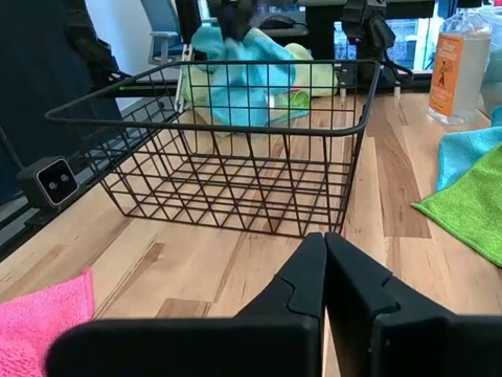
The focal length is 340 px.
The pink towel at pixel <3, 339>: move left or right to align with the gripper?
Right
Which vertical direction in the frame moves the gripper away from the pink towel at pixel <3, 339>?
Up
